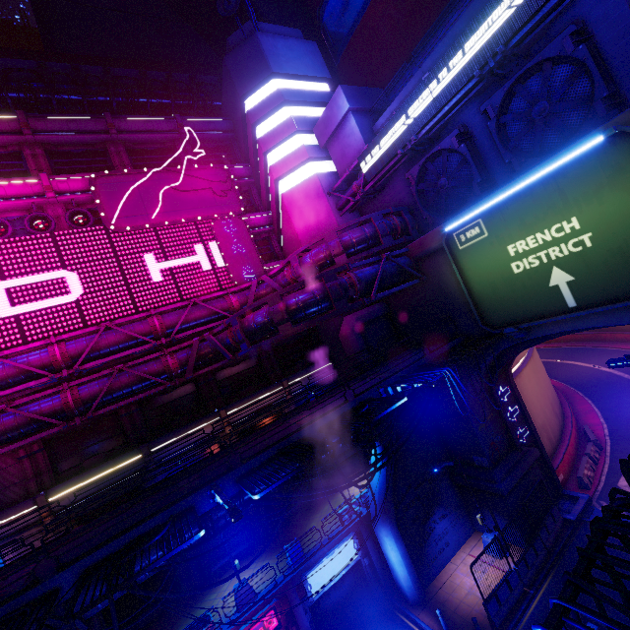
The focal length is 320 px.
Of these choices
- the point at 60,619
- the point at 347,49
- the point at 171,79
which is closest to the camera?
the point at 60,619

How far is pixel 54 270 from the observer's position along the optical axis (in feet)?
62.1

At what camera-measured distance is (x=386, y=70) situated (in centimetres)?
2623

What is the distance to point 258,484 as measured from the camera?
11750 mm

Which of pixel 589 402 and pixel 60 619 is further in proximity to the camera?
pixel 589 402

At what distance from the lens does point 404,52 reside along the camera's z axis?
24.6 meters

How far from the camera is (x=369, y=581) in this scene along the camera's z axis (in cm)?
1898

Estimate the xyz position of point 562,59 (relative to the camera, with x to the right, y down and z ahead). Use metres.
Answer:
(10.06, -10.38, 12.80)

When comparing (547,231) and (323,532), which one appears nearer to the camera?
(547,231)

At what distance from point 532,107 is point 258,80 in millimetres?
20652

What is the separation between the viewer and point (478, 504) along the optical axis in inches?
783

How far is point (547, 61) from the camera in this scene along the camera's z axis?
42.7 feet

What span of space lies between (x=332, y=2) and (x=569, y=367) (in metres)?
48.2

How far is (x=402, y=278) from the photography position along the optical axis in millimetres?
18172

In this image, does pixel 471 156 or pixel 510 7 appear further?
pixel 471 156

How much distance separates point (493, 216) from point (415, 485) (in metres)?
16.1

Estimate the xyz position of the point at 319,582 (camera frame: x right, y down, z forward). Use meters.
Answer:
(0.24, 14.44, 17.02)

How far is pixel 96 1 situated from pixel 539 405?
6908 centimetres

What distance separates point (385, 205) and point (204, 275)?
1419 cm

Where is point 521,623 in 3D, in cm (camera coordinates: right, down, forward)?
(964, 1443, 1473)

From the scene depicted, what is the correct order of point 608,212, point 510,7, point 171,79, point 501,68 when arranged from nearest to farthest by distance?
point 608,212
point 510,7
point 501,68
point 171,79

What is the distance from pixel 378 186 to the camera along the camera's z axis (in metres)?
21.8

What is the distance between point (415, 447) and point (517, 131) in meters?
18.3
